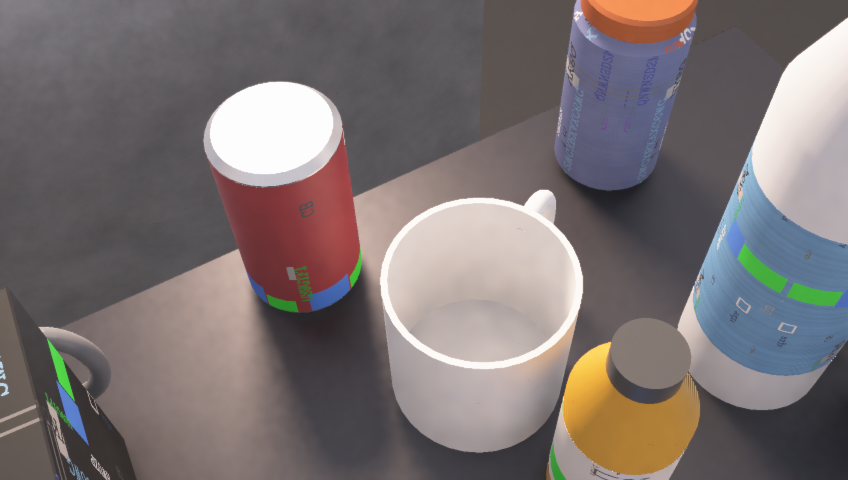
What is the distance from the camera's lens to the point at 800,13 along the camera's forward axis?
5.883ft

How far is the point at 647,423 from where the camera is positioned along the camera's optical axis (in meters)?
0.348

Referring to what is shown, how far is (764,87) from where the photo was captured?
0.598 m

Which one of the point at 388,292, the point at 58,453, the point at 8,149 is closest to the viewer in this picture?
the point at 58,453

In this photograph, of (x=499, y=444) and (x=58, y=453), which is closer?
(x=58, y=453)

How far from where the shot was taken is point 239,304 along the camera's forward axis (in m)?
0.512

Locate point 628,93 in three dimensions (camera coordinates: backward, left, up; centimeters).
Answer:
(-47.7, -10.8, 7.8)

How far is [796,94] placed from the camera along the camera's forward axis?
13.03 inches

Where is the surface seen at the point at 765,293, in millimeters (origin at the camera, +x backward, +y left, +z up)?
(-391, -148, -23)

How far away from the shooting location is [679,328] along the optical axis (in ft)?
1.603

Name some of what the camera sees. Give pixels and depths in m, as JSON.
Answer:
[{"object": "mug", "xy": [483, 312], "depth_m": 0.500}]

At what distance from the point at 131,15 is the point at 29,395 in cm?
55.0

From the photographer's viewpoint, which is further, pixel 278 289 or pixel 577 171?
pixel 577 171

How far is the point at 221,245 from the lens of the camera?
1.088m

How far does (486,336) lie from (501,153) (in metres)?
0.135

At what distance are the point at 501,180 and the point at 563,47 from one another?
1262mm

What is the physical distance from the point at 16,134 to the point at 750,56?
631 millimetres

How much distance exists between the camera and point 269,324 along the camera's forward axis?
1.654 feet
